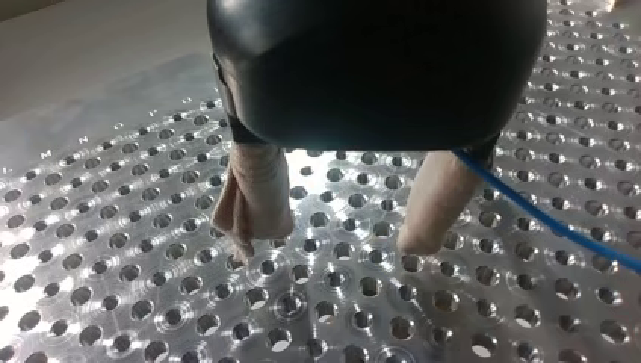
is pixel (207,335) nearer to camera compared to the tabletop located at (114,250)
Yes
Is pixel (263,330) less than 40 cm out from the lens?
Yes
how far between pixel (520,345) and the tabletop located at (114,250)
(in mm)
Around 168 mm, point to point.
